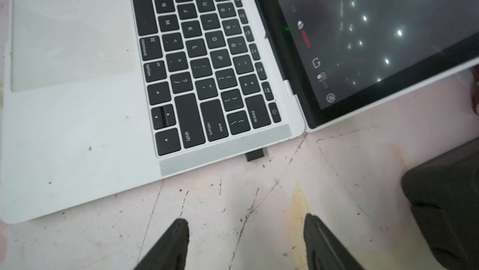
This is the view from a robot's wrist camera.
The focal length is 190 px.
required lateral move for the laptop = left
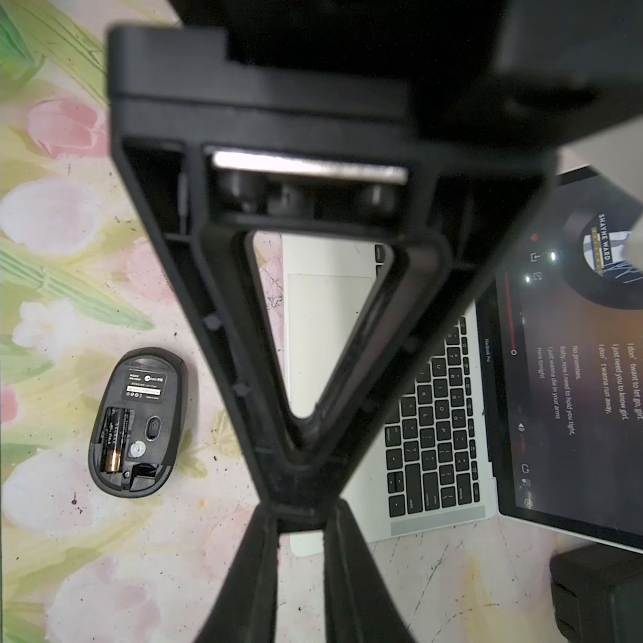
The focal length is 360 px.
required lateral move for the laptop near column 604, row 411 = right
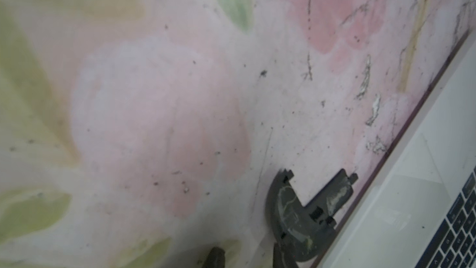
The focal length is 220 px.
required lateral move for the laptop = right
